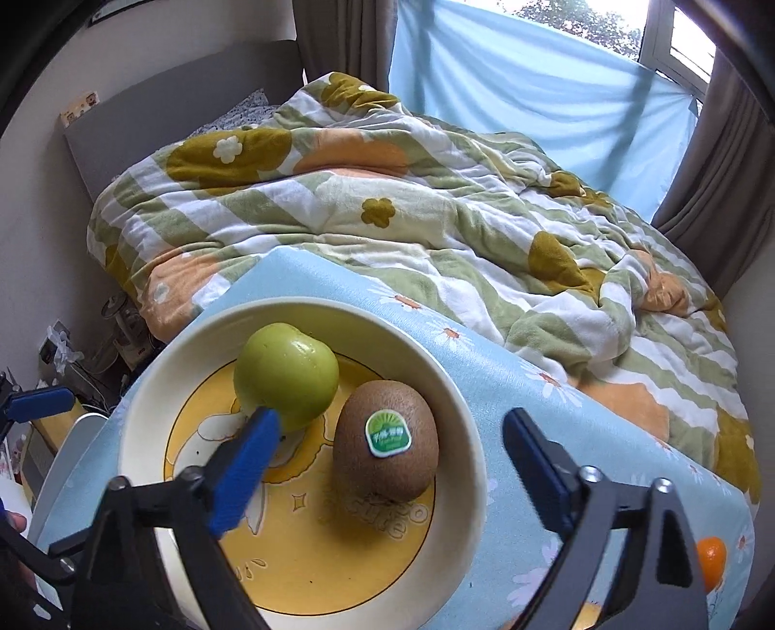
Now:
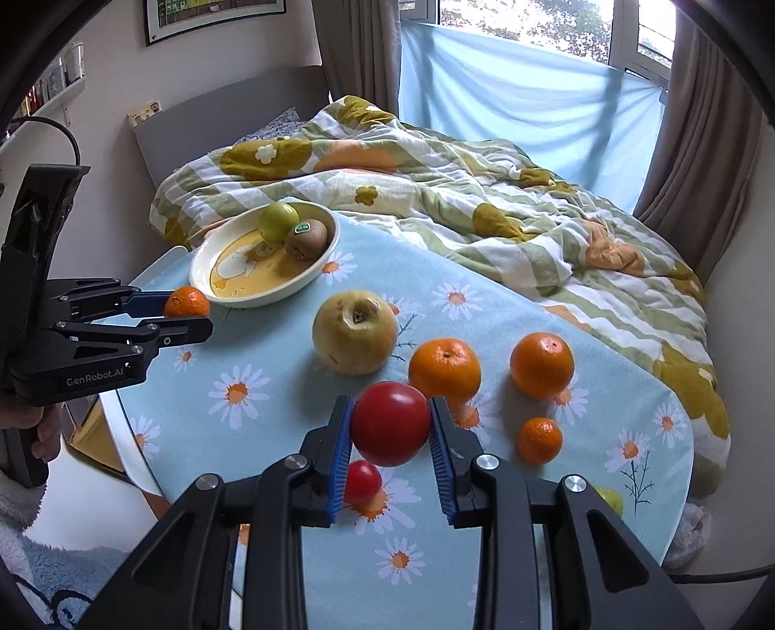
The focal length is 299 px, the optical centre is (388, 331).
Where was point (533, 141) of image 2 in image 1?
[546, 135]
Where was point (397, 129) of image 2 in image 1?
[405, 115]
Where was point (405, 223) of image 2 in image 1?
[441, 259]
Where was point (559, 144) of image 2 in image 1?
[577, 141]
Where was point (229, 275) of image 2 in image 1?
hidden
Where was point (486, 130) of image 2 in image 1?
[491, 119]
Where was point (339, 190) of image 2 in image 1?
[337, 203]
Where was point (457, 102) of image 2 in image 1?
[458, 85]
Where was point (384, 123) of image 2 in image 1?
[386, 107]
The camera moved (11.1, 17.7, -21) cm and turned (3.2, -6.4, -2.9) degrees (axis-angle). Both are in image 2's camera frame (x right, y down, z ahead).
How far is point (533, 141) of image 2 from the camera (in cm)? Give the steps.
Same point in image 1: (546, 135)
Lens distortion: too large to triangulate
Depth: about 107.9 cm
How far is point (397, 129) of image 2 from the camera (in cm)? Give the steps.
Same point in image 1: (405, 115)
Lens distortion: too large to triangulate
Depth: about 84.7 cm
